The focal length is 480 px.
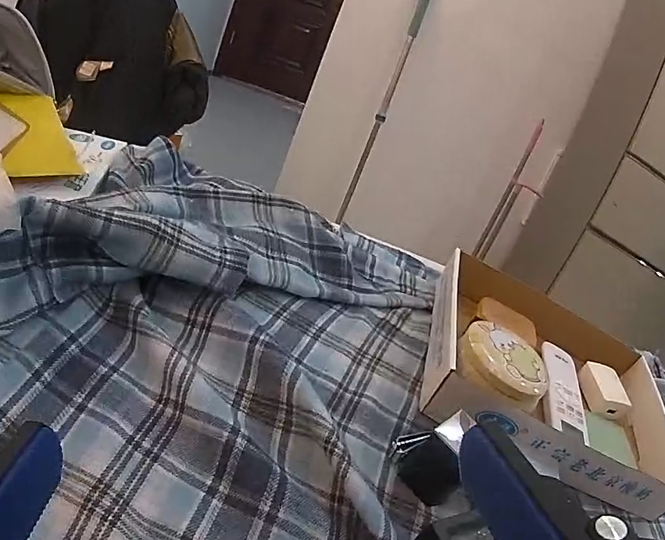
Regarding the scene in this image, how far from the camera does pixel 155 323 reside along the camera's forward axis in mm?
266

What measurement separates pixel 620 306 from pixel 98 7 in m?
1.805

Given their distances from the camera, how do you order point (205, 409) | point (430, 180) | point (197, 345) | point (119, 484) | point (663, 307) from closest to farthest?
point (119, 484), point (205, 409), point (197, 345), point (663, 307), point (430, 180)

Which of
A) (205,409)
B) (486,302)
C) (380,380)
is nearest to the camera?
(205,409)

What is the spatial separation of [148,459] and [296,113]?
3.935 meters

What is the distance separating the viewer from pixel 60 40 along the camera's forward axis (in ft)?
3.567

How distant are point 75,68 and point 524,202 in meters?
1.606

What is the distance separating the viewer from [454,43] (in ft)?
4.960

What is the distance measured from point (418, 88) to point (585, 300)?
901 mm

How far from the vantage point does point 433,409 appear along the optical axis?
0.285 meters

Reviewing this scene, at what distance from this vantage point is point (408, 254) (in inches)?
18.62

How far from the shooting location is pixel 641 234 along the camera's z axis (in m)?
1.230

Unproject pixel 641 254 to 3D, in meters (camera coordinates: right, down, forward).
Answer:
(0.959, -0.055, 1.256)

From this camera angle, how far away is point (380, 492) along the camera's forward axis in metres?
0.228

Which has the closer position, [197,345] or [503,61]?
[197,345]

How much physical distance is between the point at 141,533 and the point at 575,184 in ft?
5.241

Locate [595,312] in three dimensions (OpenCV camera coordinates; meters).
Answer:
(0.845, 0.125, 1.369)

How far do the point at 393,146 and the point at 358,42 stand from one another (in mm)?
395

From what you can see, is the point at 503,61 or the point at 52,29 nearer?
the point at 52,29

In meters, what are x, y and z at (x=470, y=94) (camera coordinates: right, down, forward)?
(0.504, -0.614, 1.580)

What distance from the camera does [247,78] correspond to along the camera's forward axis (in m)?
4.104

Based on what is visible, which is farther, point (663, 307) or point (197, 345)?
point (663, 307)

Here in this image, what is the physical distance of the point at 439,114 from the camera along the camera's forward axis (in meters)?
1.625
